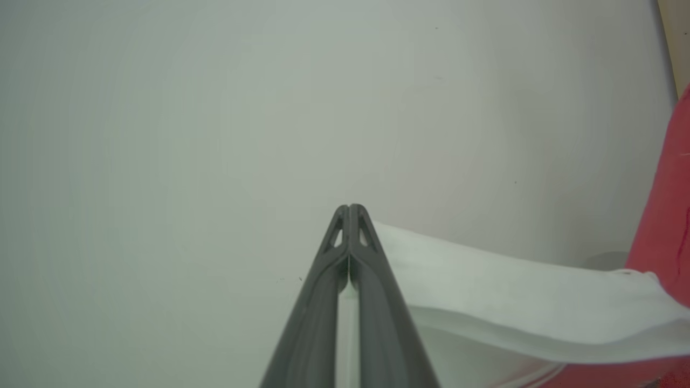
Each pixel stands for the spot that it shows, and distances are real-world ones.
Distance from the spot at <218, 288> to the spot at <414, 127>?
50.8 cm.
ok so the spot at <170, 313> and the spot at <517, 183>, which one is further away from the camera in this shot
The spot at <517, 183>.
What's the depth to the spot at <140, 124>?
42.1 cm.
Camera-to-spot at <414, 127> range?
57.1 cm.
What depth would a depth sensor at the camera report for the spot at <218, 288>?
46.8 cm.
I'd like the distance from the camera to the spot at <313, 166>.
51.5 cm.
